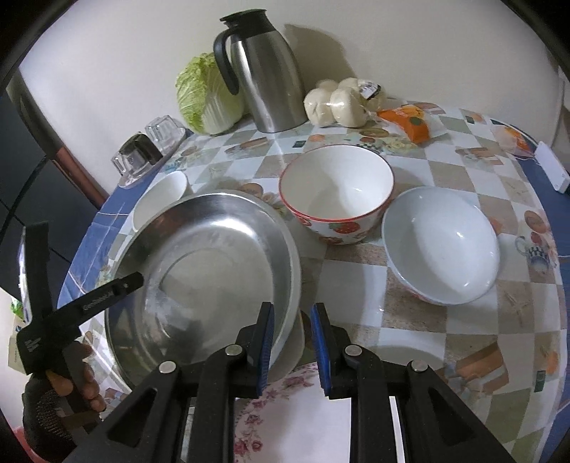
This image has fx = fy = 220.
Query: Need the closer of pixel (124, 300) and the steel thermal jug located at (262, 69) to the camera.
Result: pixel (124, 300)
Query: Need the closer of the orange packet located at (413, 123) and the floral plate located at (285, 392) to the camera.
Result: the floral plate
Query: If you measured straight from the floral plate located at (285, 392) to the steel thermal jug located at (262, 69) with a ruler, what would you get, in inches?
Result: ~18.2in
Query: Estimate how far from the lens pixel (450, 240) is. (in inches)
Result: ~6.8in
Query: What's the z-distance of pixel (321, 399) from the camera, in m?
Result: ~0.148m
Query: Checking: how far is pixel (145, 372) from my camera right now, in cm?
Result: ~16.3cm
